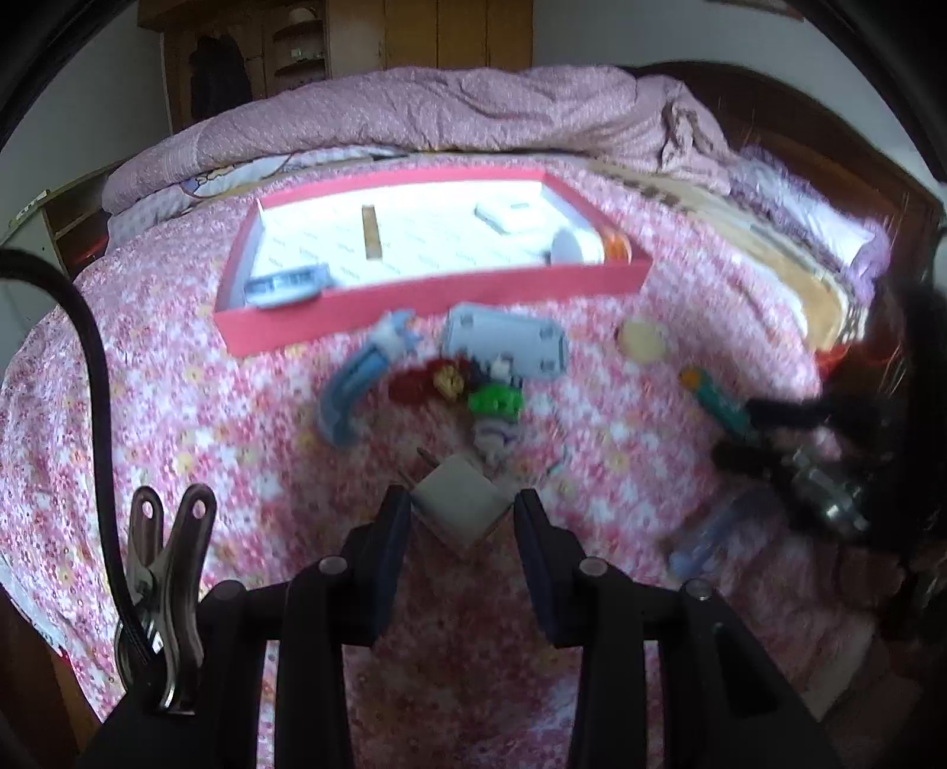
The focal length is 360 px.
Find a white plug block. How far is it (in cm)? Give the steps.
Location: (455, 500)
Edges: (425, 477), (491, 530)
Size in the image = sqrt((491 - 425)^2 + (530 - 477)^2) = 85 px
Actual size ≈ 3.0 cm
Depth = focal length * actual size / size in the image = 360 * 3.0 / 85 = 12.7 cm
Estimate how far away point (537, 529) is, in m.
0.09
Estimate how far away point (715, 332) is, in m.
0.23
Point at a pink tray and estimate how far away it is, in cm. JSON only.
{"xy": [248, 329], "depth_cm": 16.7}
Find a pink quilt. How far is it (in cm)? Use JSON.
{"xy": [461, 684], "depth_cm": 10.3}
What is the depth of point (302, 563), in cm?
12.6
